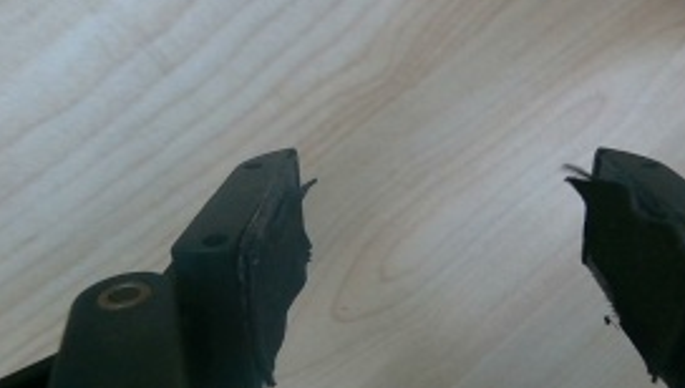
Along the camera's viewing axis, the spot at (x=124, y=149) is 18.4 cm out.
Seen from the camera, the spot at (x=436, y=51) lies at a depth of 18.7 cm.
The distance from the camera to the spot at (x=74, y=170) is 18.4 cm.
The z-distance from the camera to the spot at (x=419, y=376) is 19.4 cm.
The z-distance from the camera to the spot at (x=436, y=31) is 18.6 cm.
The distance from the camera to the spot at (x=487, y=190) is 19.1 cm.
